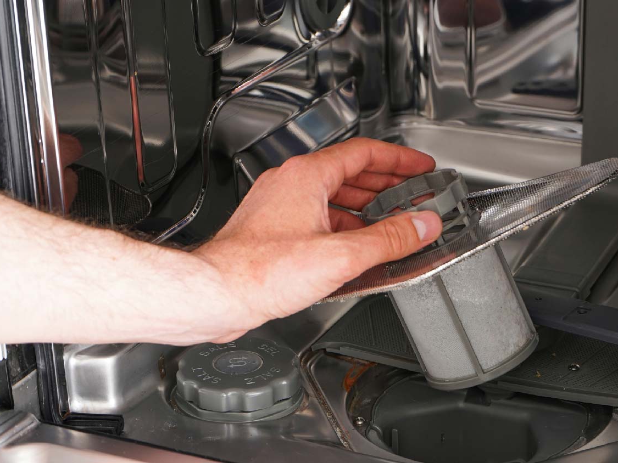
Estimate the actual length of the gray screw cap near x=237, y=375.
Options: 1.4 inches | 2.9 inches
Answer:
2.9 inches
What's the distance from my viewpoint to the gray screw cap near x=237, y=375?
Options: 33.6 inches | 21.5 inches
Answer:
33.6 inches
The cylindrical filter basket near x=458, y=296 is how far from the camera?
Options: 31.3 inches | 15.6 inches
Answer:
31.3 inches
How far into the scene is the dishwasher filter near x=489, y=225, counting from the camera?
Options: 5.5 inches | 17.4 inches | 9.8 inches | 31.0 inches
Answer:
31.0 inches
